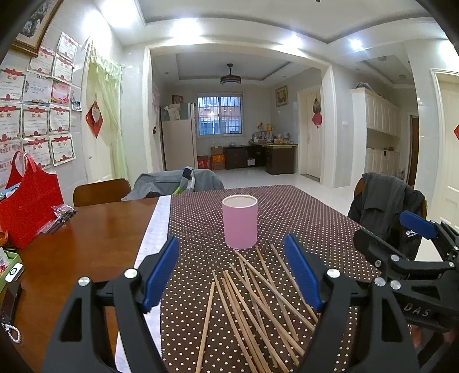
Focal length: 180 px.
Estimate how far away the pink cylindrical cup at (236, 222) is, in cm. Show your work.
Actual size ≈ 7.6 cm
Opposite edges: (223, 222), (257, 222)
Size in pixels = 257 - 223 = 34 px
Distance from the camera = focal length × actual size / size in pixels = 180 × 7.6 / 34 = 40.2 cm
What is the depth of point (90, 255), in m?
0.336
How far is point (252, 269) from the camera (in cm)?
31.5
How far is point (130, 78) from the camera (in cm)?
174.3
